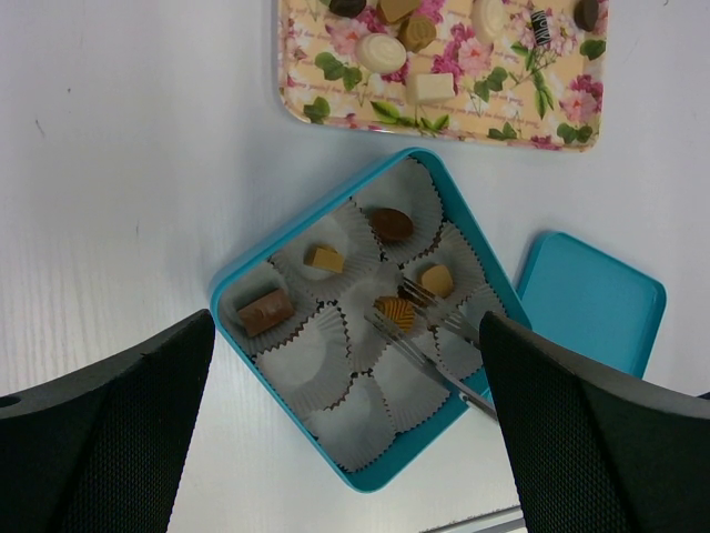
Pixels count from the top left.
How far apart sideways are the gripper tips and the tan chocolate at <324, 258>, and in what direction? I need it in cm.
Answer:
Left by 1.8 cm
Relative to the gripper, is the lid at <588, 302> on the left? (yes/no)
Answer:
No
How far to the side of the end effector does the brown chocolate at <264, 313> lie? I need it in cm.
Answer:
Left by 5.9 cm
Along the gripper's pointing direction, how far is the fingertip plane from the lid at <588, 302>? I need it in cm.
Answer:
16.5 cm
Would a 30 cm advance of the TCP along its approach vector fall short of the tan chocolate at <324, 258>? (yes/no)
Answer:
No
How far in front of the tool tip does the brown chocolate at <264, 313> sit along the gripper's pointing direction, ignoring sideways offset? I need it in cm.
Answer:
8.7 cm
